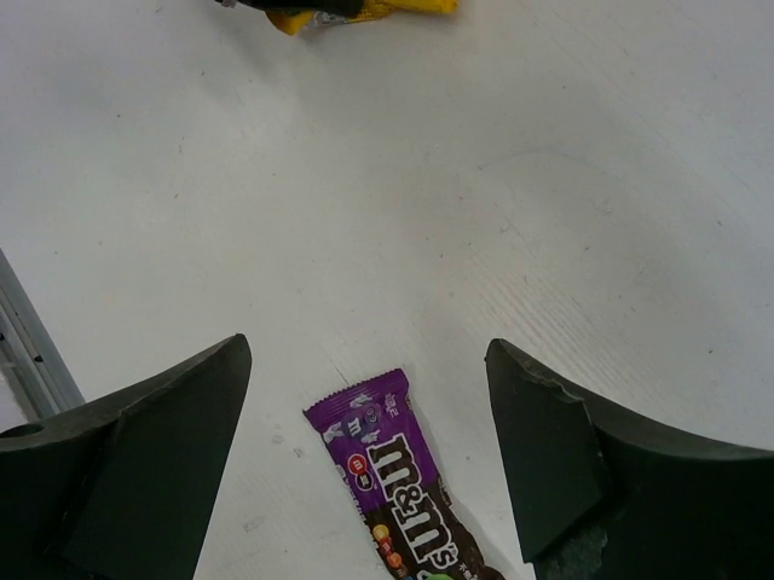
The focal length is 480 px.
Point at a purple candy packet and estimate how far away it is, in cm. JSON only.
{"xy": [392, 471], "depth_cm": 25.1}
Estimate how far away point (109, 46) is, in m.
0.350
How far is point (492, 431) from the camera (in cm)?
26.3
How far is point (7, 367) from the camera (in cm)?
33.5
